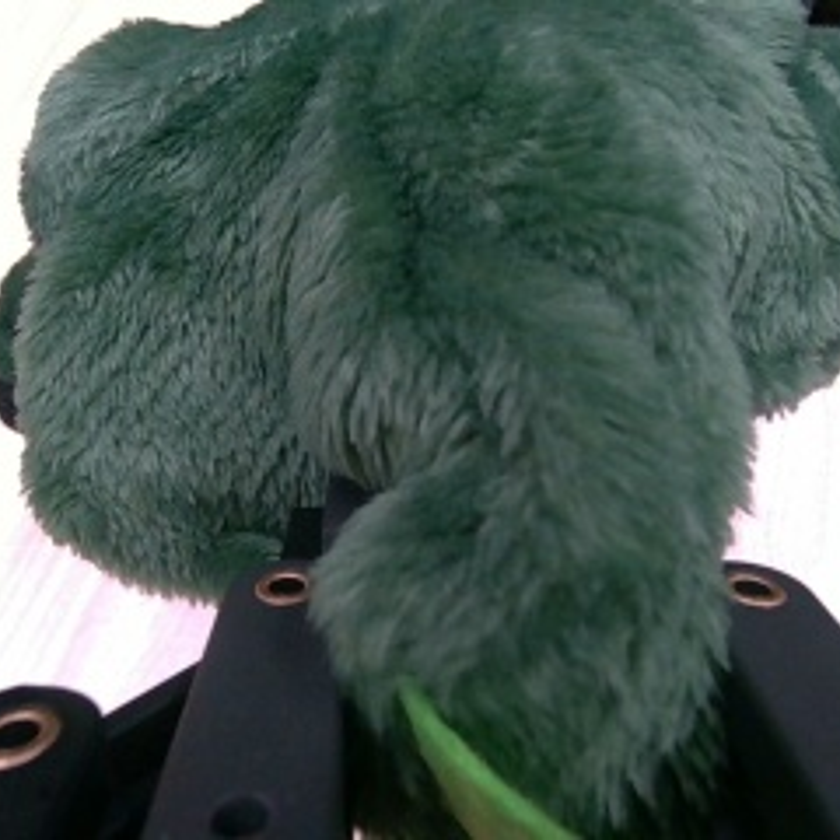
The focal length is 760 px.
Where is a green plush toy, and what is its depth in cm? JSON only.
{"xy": [460, 239], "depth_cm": 7.8}
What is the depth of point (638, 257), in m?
0.074
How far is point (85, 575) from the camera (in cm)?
24.3
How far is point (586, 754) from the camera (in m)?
0.064
